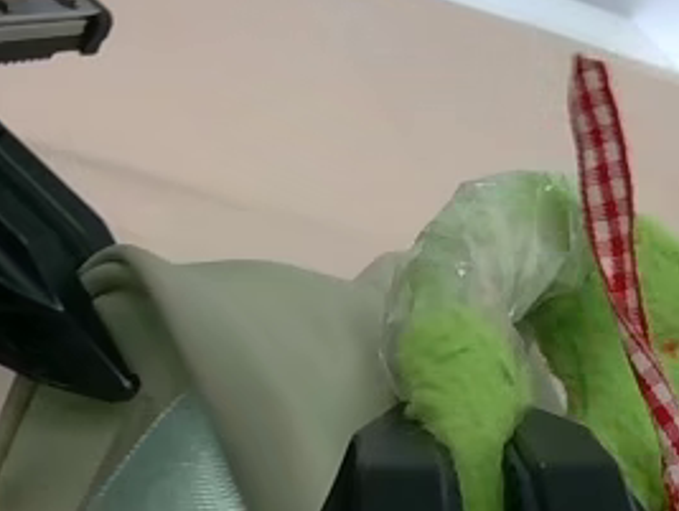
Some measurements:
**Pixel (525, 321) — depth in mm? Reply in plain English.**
The picture puts pixel (525, 321) at a depth of 108 mm.

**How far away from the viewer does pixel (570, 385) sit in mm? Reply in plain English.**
The camera's distance to pixel (570, 385) comes out to 109 mm.

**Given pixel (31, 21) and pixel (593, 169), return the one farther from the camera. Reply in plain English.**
In terms of distance to the camera, between pixel (31, 21) and pixel (593, 169) the larger belongs to pixel (31, 21).

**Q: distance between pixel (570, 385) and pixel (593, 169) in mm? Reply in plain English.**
Pixel (570, 385) and pixel (593, 169) are 24 mm apart.

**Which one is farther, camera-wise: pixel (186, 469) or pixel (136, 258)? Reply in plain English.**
Of the two, pixel (186, 469) and pixel (136, 258), the farther is pixel (136, 258).

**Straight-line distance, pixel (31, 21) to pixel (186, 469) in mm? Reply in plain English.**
From pixel (31, 21) to pixel (186, 469) it is 123 mm.

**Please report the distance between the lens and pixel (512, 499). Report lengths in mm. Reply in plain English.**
From the lens, pixel (512, 499) is about 78 mm away.

